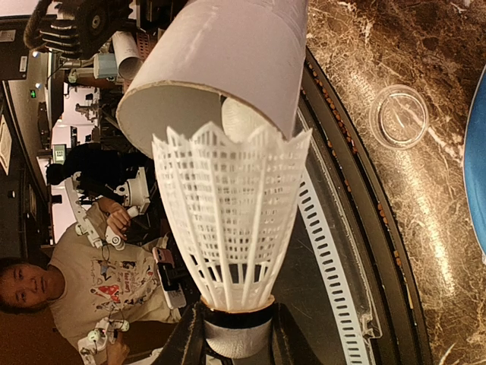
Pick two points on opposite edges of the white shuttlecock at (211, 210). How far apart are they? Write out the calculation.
Physical size: about 3.8 cm
Edge pixels: (163, 202), (293, 225)
Size in pixels = sqrt((293 - 163)^2 + (225 - 202)^2) = 132 px
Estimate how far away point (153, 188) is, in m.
0.921
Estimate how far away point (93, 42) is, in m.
0.109
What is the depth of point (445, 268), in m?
0.189
